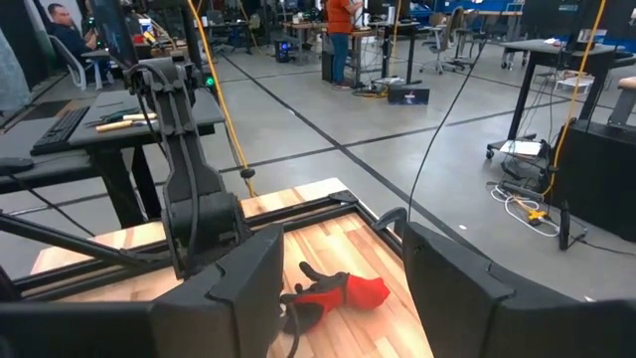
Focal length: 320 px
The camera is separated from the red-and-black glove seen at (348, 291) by 0.56 m.
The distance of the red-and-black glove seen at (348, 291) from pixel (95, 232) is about 2.26 m.
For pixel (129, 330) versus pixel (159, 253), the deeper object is pixel (159, 253).
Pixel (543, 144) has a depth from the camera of 2.80 m.
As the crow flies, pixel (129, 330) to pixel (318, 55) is 8.07 m.
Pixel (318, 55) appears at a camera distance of 7.54 m.
